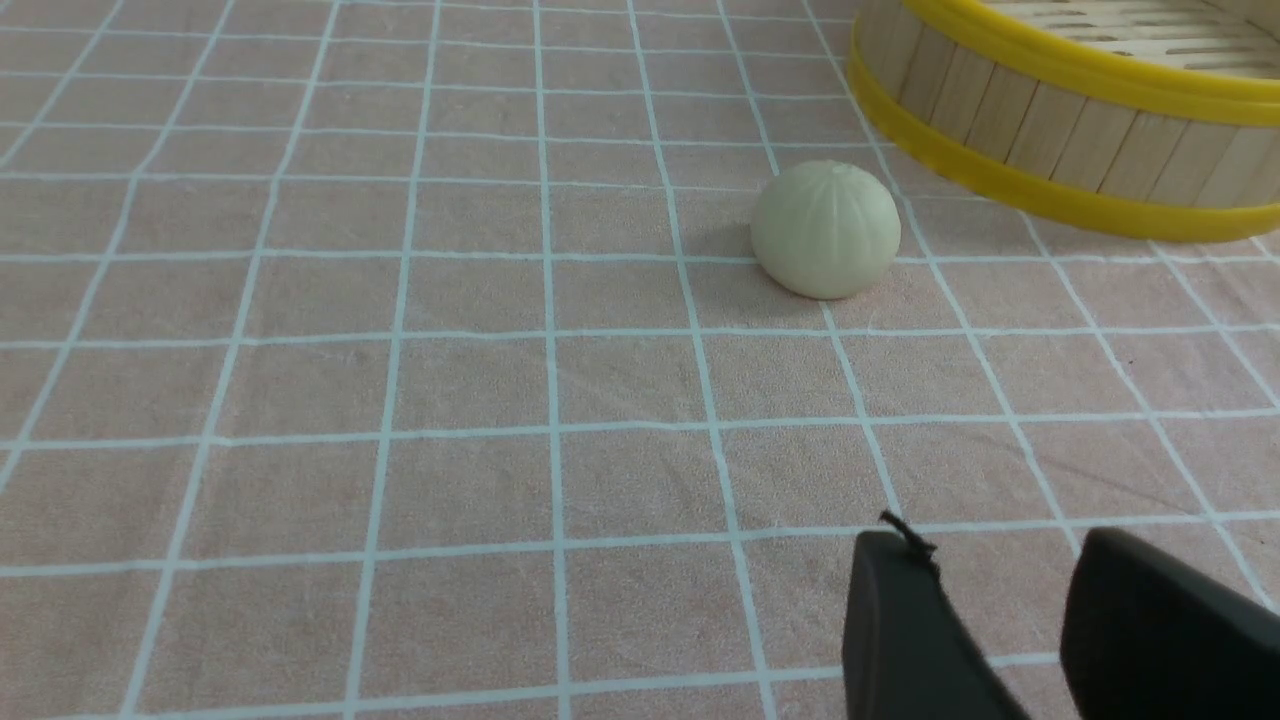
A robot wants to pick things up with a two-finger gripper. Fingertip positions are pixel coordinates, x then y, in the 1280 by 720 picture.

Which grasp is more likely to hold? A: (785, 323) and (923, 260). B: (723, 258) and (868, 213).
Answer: B

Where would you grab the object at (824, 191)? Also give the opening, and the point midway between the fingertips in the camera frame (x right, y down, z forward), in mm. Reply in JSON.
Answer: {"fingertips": [[713, 243], [922, 254]], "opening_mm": 76, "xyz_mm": [61, -44, 322]}

